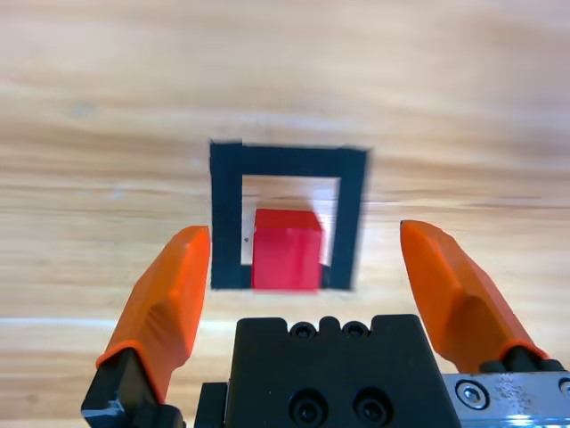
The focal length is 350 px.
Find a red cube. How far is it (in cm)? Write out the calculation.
Pixel: (288, 235)
Opposite edges: (253, 248), (320, 252)
Apparent size = sqrt((320 - 253)**2 + (252 - 248)**2) = 67 px
Real size ~ 3.9 cm
Distance from the camera = focal length * real size / apparent size = 350 * 3.9 / 67 = 20.4 cm
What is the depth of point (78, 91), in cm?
20.6
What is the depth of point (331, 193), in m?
0.233
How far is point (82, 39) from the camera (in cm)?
19.8
